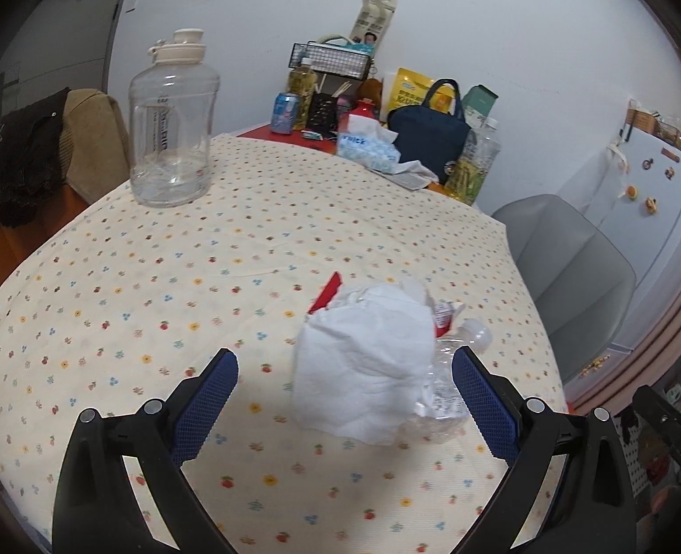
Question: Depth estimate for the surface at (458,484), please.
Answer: ~14.1 cm

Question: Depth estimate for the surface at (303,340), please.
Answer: ~16.7 cm

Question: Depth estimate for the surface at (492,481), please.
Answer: ~14.3 cm

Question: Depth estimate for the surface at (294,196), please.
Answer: ~38.1 cm

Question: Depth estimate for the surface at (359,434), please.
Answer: ~16.2 cm

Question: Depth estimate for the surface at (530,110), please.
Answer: ~71.0 cm

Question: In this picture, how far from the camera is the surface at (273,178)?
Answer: ~41.0 cm

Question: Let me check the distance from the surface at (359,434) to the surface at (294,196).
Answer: ~32.5 cm

